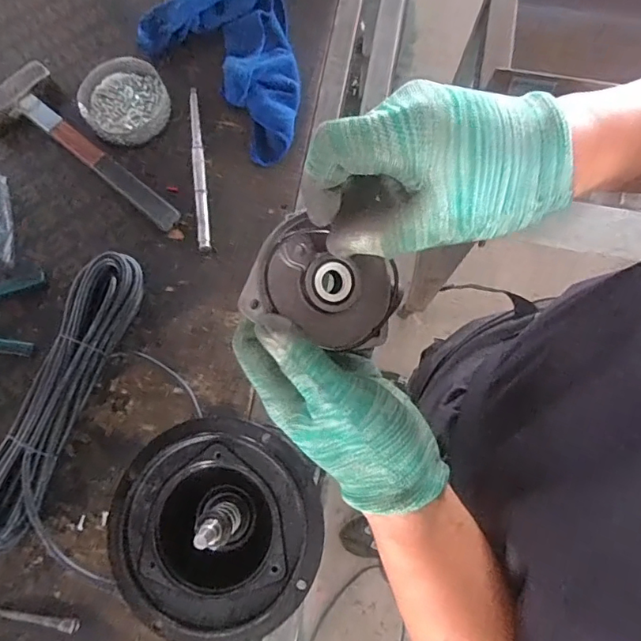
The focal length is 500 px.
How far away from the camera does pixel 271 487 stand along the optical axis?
0.339m

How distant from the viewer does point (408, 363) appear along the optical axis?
144.6 cm

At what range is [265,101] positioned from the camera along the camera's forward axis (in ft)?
2.300

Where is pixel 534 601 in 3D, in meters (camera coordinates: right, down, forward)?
(0.102, 0.134, 0.242)

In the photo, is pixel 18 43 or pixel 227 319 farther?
pixel 18 43

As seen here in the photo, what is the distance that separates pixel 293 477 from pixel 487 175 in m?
0.225

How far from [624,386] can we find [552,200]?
9.4 centimetres

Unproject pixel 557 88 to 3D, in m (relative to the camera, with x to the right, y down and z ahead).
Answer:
(0.332, -0.326, 0.696)

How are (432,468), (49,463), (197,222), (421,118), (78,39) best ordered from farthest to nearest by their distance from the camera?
(78,39) → (197,222) → (49,463) → (432,468) → (421,118)

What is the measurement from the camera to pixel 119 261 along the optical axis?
61.6 centimetres

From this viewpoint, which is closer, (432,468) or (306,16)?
(432,468)

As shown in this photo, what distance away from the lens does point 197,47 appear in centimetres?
75.6

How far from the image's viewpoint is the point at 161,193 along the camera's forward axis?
689 mm

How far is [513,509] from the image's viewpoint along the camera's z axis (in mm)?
280

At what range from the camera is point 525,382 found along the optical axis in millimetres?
315

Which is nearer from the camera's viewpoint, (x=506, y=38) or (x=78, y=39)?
(x=78, y=39)

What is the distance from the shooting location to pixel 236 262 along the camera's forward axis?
0.661 meters

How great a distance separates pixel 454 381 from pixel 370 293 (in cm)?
15.5

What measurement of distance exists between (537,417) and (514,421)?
24 millimetres

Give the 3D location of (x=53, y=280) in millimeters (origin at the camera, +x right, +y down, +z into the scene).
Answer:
(-363, -55, 664)

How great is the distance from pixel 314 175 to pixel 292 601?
0.885 ft

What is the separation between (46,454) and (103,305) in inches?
7.19

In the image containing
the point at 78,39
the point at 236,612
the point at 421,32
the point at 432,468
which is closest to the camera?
the point at 432,468
